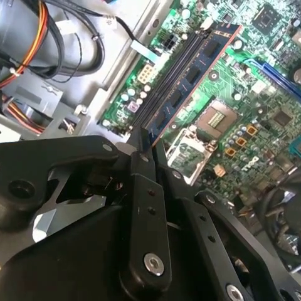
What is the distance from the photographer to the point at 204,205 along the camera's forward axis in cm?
10.1

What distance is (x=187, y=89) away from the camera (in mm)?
143

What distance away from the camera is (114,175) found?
0.363 ft

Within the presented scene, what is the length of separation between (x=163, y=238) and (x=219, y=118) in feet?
0.852

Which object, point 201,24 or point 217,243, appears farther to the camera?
point 201,24

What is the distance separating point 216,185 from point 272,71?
16.6cm

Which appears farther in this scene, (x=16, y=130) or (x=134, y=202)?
(x=16, y=130)

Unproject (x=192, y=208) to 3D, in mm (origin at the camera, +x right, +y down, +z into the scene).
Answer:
(16, 22, 94)

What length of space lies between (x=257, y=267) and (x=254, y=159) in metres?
0.277

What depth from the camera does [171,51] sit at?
268 millimetres

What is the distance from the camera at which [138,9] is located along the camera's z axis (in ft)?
0.858

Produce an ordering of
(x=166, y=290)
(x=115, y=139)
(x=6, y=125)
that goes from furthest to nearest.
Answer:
(x=115, y=139), (x=6, y=125), (x=166, y=290)

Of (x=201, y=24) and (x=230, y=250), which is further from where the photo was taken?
(x=201, y=24)

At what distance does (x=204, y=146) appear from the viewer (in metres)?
0.324

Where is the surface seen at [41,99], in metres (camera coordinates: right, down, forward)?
(-0.112, -0.052, 0.248)

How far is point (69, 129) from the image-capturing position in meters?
0.275

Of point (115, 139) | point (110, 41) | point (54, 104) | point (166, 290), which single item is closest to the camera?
point (166, 290)

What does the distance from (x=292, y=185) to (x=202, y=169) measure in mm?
107

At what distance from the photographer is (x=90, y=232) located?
0.233 feet

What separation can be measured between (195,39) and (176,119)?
0.095 meters

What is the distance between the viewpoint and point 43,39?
0.729 feet

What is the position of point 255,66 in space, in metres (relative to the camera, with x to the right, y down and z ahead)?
(0.116, -0.093, 0.280)

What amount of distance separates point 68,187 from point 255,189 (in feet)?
1.061
